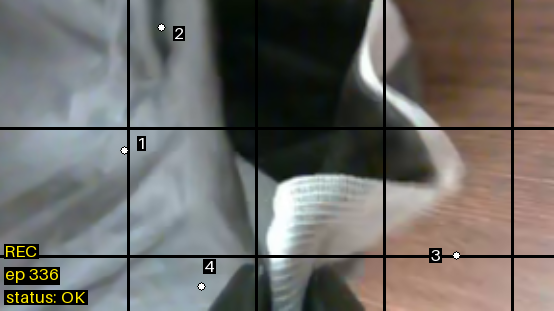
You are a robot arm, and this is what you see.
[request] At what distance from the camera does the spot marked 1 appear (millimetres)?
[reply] around 184mm
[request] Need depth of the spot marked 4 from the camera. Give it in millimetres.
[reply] around 172mm
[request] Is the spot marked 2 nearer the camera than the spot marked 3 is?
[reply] no
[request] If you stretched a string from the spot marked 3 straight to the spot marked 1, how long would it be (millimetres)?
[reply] around 116mm
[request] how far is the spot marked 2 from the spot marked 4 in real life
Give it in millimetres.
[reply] around 87mm
